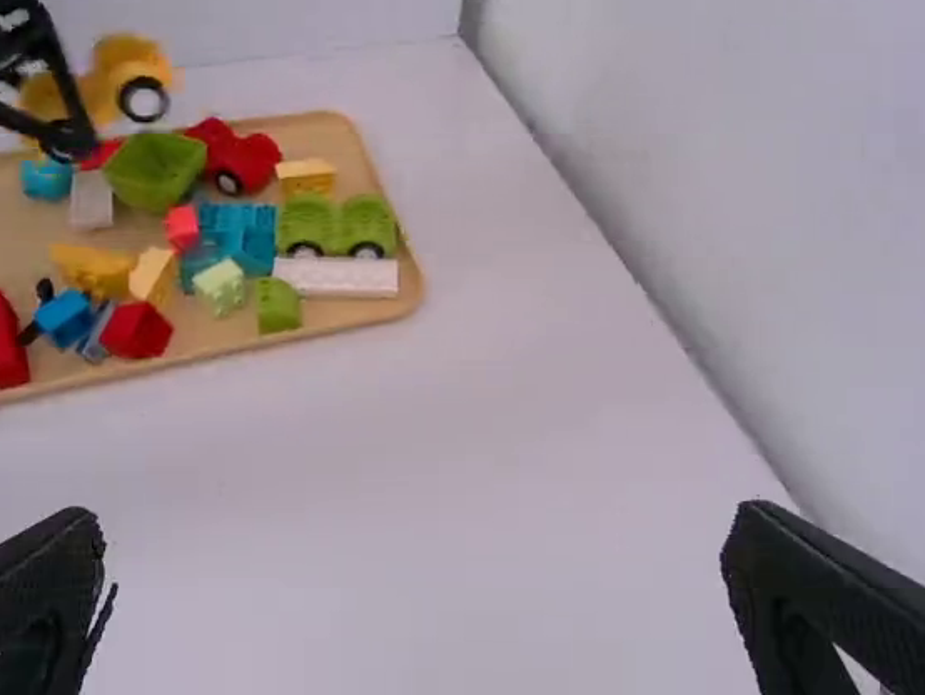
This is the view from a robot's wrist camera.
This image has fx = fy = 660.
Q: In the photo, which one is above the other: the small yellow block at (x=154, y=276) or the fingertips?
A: the small yellow block at (x=154, y=276)
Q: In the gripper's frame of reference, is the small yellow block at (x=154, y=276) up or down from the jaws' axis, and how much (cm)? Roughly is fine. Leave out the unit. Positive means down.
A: 11
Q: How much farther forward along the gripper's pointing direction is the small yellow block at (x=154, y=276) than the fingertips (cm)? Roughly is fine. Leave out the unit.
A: 36
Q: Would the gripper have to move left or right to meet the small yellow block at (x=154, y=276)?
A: left
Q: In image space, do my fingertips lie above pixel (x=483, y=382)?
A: no
